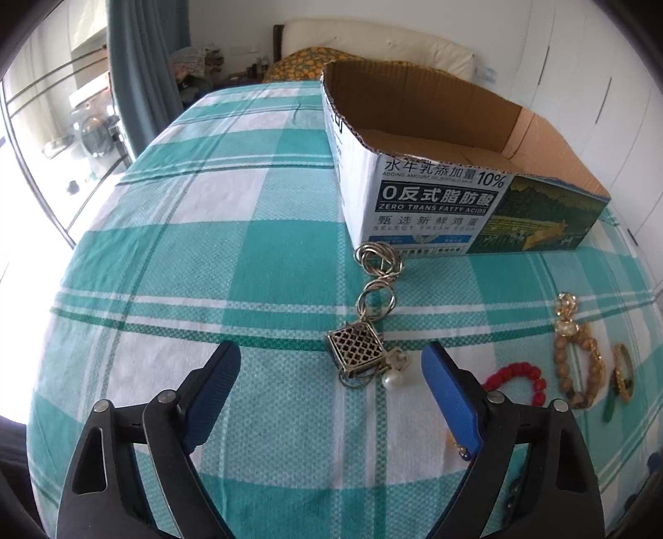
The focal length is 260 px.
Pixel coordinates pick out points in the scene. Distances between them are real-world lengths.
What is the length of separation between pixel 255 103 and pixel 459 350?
0.463m

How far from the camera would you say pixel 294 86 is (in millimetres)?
435

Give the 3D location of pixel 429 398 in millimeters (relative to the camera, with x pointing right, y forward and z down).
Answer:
(54, 120, 67)

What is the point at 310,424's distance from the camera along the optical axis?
4.39 inches

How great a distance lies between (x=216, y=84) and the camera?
1.587 m

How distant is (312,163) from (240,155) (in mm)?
83

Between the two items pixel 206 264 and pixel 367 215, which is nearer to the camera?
pixel 367 215

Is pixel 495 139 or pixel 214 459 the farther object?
pixel 495 139

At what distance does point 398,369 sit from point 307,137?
0.269 metres

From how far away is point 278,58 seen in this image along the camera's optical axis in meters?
1.544

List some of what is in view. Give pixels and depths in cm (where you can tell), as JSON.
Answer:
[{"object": "checked bedspread", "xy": [207, 257], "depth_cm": 16.7}, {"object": "open cardboard box", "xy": [435, 195], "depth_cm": 12.6}, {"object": "lattice cube pendant", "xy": [357, 347], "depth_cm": 12.4}, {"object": "red bead bracelet", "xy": [517, 379]}]

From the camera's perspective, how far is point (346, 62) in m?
0.199

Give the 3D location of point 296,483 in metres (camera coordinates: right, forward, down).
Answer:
(-0.016, 0.093, 0.101)

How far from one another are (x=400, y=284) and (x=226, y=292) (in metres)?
0.111

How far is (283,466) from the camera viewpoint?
3.86 inches

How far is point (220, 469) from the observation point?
0.093 m

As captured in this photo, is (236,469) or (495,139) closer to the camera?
(236,469)

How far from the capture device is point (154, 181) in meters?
0.225
